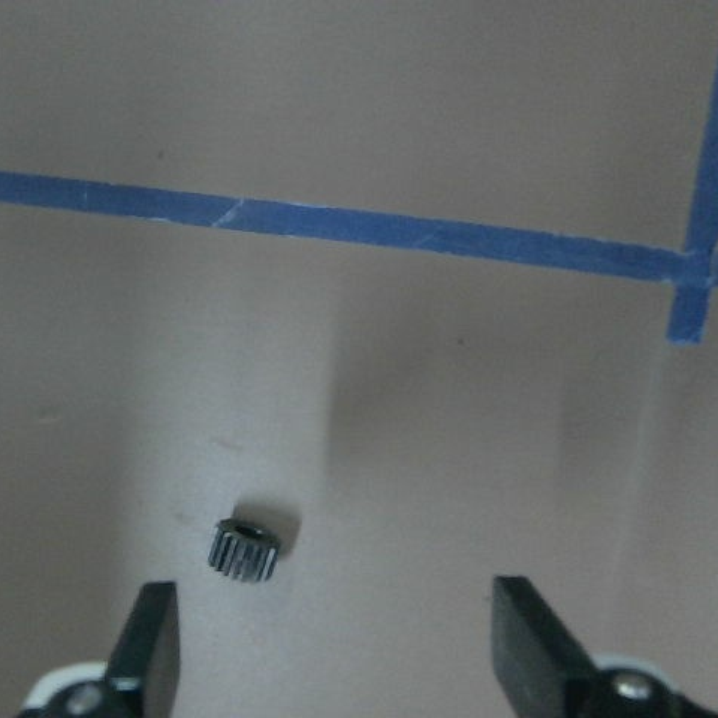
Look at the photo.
The width across the bearing gear near (246,551) works out to 2.1 centimetres.
